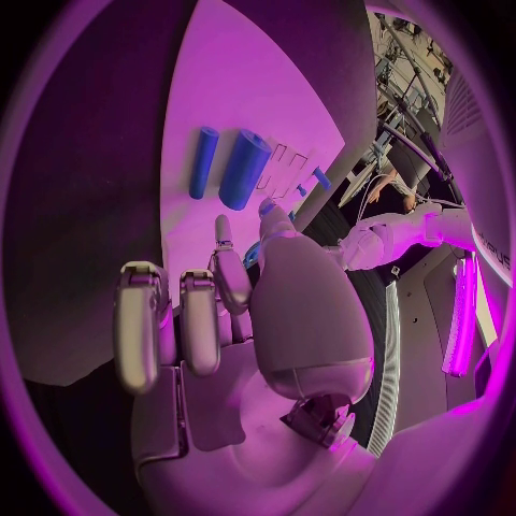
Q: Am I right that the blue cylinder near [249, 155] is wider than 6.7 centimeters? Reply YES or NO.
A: NO
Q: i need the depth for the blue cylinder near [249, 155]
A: 11.2 centimeters
